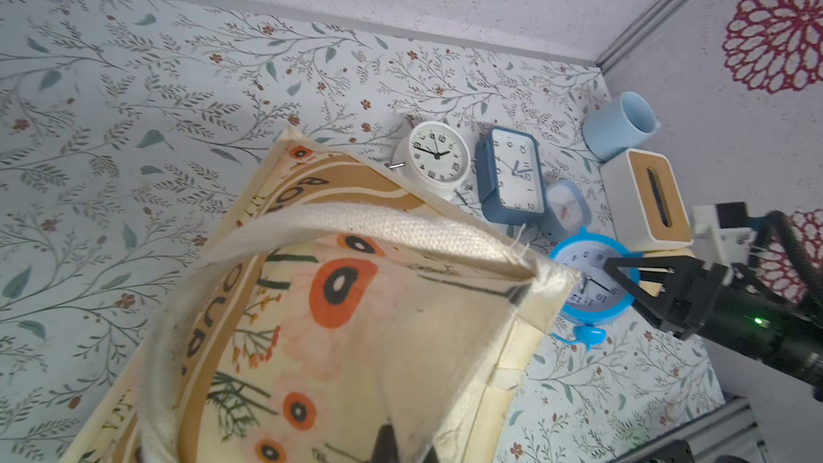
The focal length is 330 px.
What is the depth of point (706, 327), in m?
0.323
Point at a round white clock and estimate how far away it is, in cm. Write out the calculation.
Position in the image: (433, 154)
Edge pixels: (407, 136), (465, 179)
Size in the image = √((465 - 407)² + (179 - 136)²) = 72 px
Actual size ≈ 9.9 cm
Depth = focal length · actual size / size in the image = 330 · 9.9 / 72 = 45.4 cm
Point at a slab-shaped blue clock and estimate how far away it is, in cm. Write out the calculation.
Position in the image: (505, 152)
Edge pixels: (504, 128), (515, 225)
Size in the image = √((515 - 504)² + (225 - 128)²) = 98 px
Actual size ≈ 15.0 cm
Depth = focal length · actual size / size in the image = 330 · 15.0 / 98 = 50.5 cm
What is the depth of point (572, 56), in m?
0.757
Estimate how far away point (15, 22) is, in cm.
37.5
